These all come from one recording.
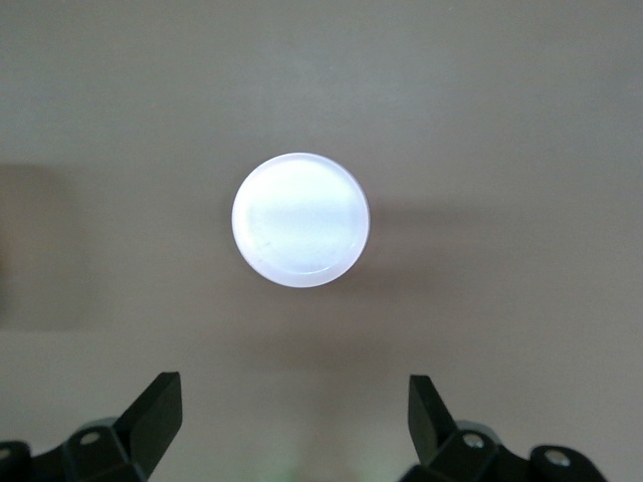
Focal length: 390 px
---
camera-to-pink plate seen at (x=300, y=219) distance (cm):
53.9
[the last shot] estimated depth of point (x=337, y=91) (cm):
50.0
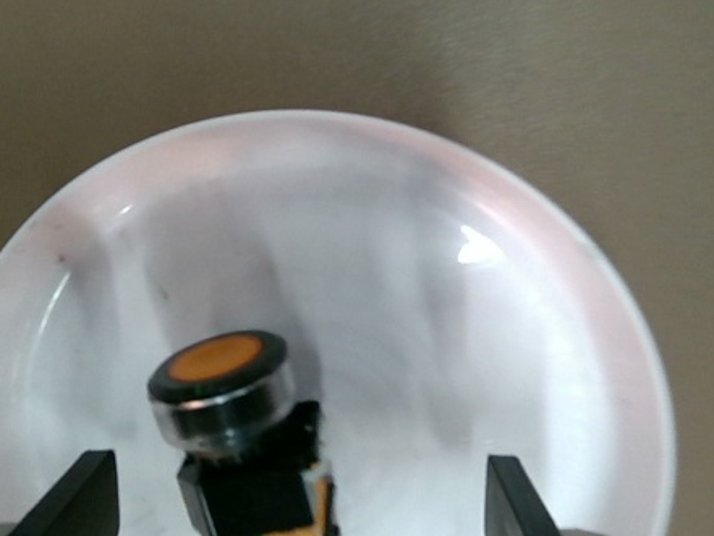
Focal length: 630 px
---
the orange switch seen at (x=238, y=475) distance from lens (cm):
14.8
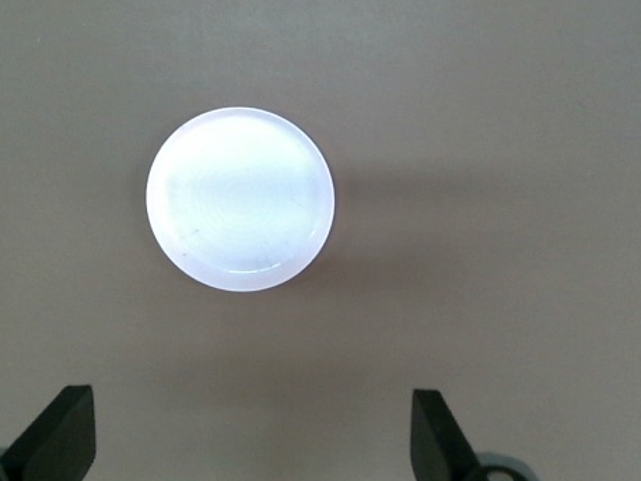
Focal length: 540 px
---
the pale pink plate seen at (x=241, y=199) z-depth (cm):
54.0
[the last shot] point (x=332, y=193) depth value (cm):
52.7
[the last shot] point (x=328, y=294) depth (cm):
57.3
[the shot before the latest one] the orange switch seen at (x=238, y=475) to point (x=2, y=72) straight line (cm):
11.6
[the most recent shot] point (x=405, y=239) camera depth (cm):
55.9
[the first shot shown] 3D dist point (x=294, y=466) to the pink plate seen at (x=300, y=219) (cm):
41.5
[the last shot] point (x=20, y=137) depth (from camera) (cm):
52.2
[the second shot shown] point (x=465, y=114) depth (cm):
15.6
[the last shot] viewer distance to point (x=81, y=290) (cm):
56.6
